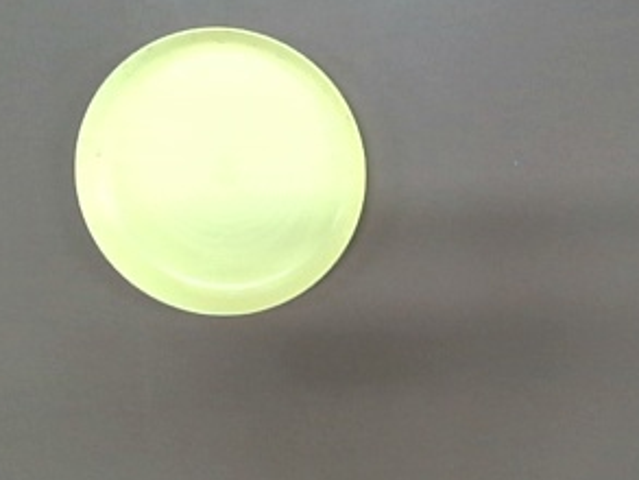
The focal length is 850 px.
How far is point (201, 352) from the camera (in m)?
0.577
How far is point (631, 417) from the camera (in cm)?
57.9
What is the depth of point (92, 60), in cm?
54.7
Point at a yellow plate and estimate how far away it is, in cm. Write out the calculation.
Location: (221, 166)
Edges: (116, 68), (321, 273)
Size in pixels = sqrt((321 - 116)^2 + (273 - 68)^2) = 290 px
Physical size ≈ 18.6 cm
Depth = focal length * physical size / size in pixels = 850 * 18.6 / 290 = 54.5 cm
